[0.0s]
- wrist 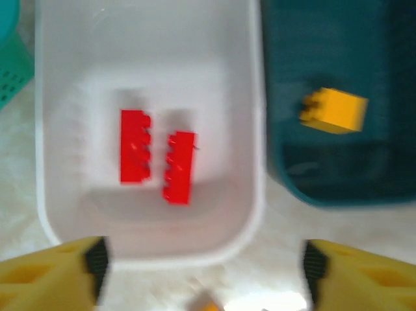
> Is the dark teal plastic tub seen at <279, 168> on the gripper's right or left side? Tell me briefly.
I'm going with right.
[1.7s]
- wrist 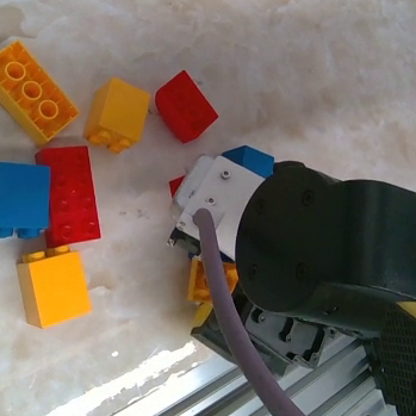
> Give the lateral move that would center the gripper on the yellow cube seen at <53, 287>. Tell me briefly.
Something like 2.9 in to the left.
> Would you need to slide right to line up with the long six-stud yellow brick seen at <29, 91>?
no
